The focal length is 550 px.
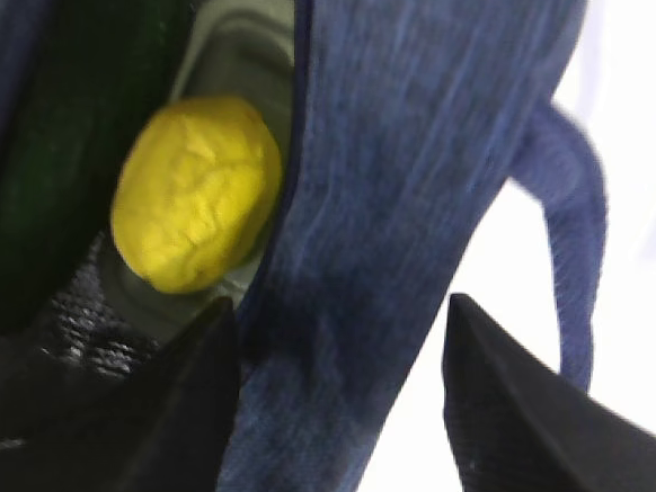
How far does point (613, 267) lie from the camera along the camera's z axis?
28.8 centimetres

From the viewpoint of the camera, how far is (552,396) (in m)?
0.08

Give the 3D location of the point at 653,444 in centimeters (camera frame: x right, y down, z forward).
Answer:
(4.0, 2.4, 6.9)

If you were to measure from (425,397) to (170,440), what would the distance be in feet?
0.82

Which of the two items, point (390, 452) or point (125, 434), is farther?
point (390, 452)

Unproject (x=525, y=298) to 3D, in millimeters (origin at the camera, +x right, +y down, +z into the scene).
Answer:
(105, 28, 294)

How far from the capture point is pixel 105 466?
0.07 meters

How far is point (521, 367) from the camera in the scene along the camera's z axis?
0.288 feet

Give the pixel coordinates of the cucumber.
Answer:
(60, 137)

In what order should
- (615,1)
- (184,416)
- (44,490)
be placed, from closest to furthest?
(44,490), (184,416), (615,1)

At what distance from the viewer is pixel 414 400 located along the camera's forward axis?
12.13 inches

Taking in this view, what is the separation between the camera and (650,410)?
0.30m

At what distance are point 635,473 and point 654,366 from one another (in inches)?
11.00

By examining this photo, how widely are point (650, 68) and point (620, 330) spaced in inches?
5.35

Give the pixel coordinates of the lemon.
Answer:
(197, 193)

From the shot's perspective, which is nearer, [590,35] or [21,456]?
[21,456]

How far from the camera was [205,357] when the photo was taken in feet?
0.31

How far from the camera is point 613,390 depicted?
11.91 inches

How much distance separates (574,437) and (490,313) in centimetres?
23.4
